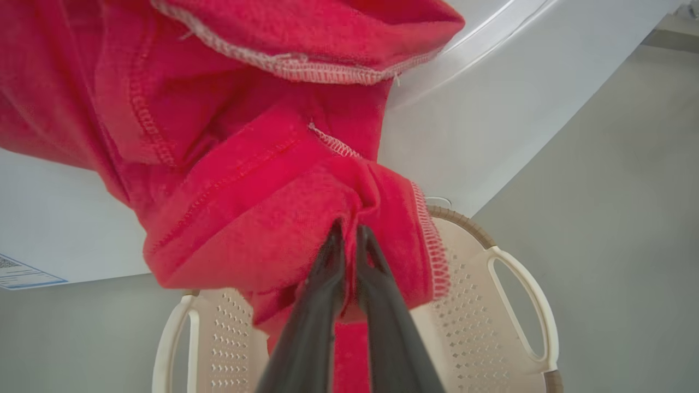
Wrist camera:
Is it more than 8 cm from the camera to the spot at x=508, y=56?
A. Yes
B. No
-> A.
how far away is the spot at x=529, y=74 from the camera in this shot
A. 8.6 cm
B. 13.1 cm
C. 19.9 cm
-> C.
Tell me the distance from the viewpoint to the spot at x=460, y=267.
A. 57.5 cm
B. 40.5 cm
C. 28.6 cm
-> C.
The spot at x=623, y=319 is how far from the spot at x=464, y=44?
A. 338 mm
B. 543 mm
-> B.
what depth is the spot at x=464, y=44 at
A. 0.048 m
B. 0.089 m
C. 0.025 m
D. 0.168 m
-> D.
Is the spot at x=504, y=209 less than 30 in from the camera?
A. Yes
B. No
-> A.
